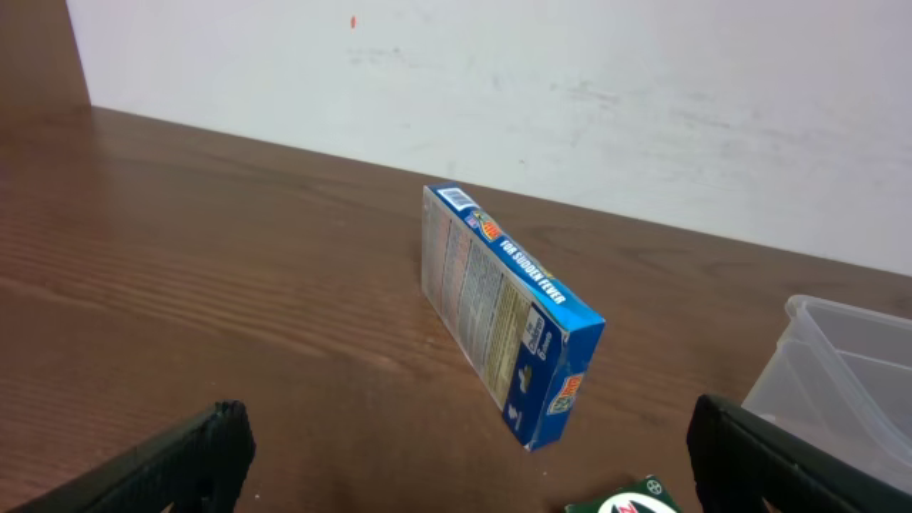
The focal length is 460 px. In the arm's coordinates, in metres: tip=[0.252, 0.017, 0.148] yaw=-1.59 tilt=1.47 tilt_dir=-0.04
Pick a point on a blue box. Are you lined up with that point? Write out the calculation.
Blue box: pixel (523, 328)
Going straight down, the gripper lands: below the image
Offset right in the image ≈ 0.053 m
Offset up in the image ≈ 0.138 m
Image right, in the arm's axes = (cos(yaw), sin(yaw)) = (cos(-1.59), sin(-1.59)) = (-0.019, -1.000)
Image up, in the arm's axes = (-sin(yaw), cos(yaw)) = (1.000, -0.019)
Move = offset right · image right + offset up · image up = 0.053 · (-0.019, -1.000) + 0.138 · (1.000, -0.019) = (0.137, -0.056) m
New position = tip + move = (0.252, 0.017) + (0.137, -0.056) = (0.389, -0.039) m
Length of the move = √(0.137² + (-0.056)²) = 0.148 m
Lined up (within 0.02 m)? 0.148 ≥ 0.02, so no
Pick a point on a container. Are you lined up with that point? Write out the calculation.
Container: pixel (831, 392)
Going straight down, the gripper lands: below the image
Offset right in the image ≈ 0.220 m
Offset up in the image ≈ 0.110 m
Image right, in the arm's axes = (cos(yaw), sin(yaw)) = (cos(-1.59), sin(-1.59)) = (-0.019, -1.000)
Image up, in the arm's axes = (-sin(yaw), cos(yaw)) = (1.000, -0.019)
Move = offset right · image right + offset up · image up = 0.220 · (-0.019, -1.000) + 0.110 · (1.000, -0.019) = (0.106, -0.222) m
New position = tip + move = (0.252, 0.017) + (0.106, -0.222) = (0.358, -0.205) m
Length of the move = √(0.106² + (-0.222)²) = 0.246 m
Lined up (within 0.02 m)? 0.246 ≥ 0.02, so no
